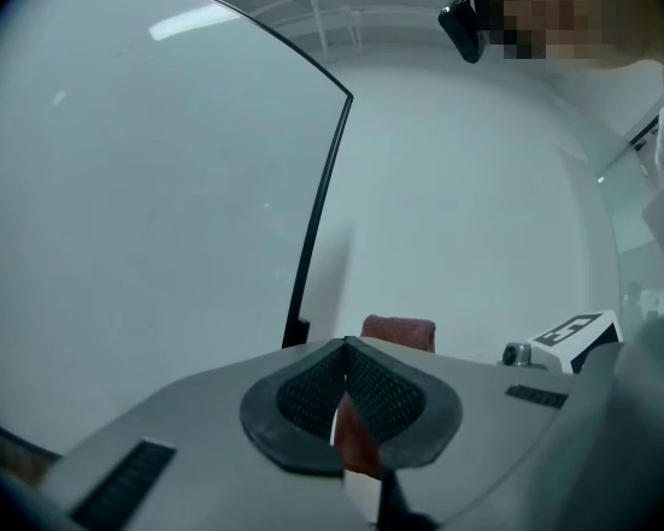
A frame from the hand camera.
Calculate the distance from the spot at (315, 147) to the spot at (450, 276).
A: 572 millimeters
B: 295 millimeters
A
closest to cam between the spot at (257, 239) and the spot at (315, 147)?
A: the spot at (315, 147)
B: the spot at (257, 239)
B
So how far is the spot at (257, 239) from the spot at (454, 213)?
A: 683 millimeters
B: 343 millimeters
A
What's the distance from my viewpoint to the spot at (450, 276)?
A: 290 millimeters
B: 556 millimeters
B
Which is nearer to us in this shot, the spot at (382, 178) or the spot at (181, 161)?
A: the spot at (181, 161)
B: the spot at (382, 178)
A
